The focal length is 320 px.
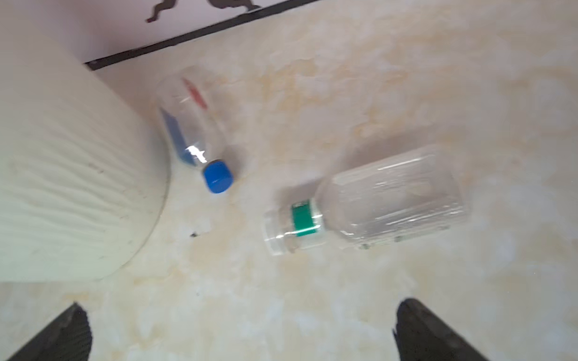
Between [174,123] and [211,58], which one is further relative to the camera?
[211,58]

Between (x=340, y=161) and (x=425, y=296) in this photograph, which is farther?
(x=340, y=161)

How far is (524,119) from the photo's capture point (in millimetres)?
312

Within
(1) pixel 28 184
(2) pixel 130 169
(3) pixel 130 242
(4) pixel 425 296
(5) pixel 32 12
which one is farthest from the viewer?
(5) pixel 32 12

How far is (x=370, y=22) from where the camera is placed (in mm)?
387

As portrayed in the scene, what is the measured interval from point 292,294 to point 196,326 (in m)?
0.107

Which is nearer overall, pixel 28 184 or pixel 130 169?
pixel 28 184

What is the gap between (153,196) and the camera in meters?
0.365

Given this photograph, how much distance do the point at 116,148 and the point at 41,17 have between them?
0.360 metres

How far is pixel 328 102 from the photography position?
0.369 metres

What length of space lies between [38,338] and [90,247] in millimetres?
277

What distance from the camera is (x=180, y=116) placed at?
36.1cm

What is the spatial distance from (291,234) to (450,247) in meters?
0.132

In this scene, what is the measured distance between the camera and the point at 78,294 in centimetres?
38.5

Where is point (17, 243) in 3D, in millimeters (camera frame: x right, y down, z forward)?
(-226, 50, 240)

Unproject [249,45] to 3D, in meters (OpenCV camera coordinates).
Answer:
(-0.057, -0.181, 0.430)

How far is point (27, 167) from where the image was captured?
21.7 cm

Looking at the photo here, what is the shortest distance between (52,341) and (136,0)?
20.37 inches

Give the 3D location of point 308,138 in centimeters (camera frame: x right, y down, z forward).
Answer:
(1.9, -4.7, 36.3)

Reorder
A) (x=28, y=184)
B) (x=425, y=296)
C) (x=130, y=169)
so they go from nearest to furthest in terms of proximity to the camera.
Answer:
1. (x=28, y=184)
2. (x=425, y=296)
3. (x=130, y=169)

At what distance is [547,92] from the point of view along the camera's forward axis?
0.313 meters

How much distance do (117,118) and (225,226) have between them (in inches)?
6.42

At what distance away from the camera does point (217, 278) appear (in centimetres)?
34.3
